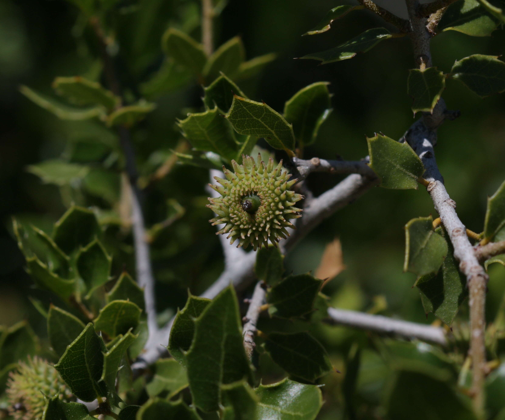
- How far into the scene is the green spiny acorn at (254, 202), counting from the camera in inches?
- About 6.1 inches
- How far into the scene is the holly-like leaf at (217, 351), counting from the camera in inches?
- About 5.2 inches
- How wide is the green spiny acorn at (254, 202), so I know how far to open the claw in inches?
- About 0.8 inches
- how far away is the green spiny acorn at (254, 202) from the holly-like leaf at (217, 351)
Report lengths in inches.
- About 1.5 inches
